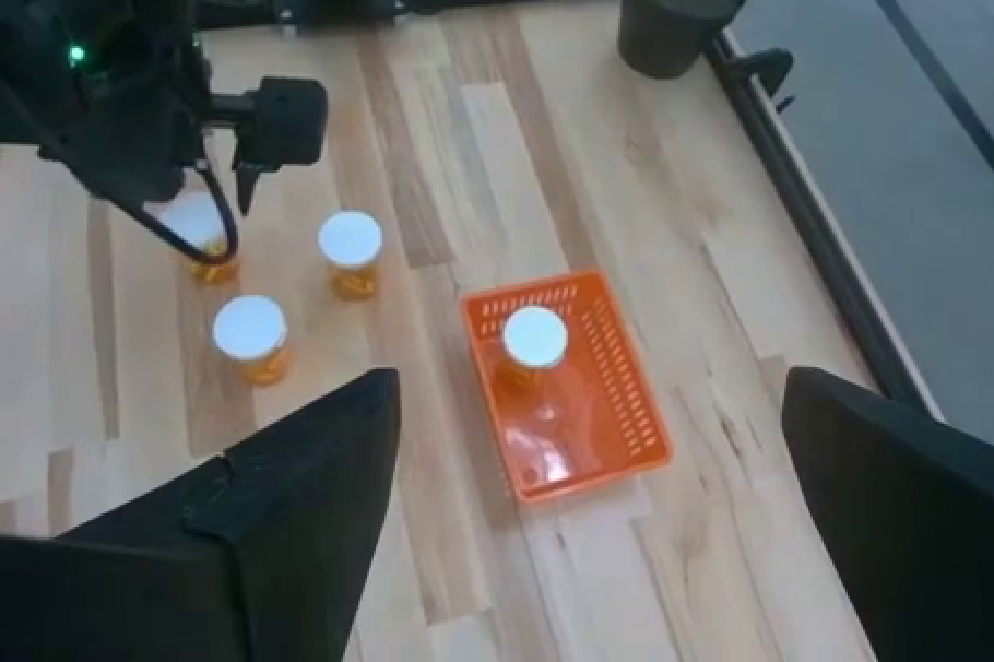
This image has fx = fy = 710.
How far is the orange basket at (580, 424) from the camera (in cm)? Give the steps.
Physical size ≈ 15.1 cm
Edges: (536, 282), (596, 483)
Size in the image = √((596 - 536)² + (483 - 282)²) = 210 px
Distance = focal length · physical size / size in the image = 710 · 15.1 / 210 = 51.1 cm
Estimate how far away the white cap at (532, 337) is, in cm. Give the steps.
Physical size ≈ 4.4 cm
Edges: (503, 337), (566, 337)
Size in the image = 566 - 503 = 63 px
Distance = focal length · physical size / size in the image = 710 · 4.4 / 63 = 49.6 cm
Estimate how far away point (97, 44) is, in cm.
30.6
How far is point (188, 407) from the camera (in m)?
0.50
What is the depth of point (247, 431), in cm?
49.9
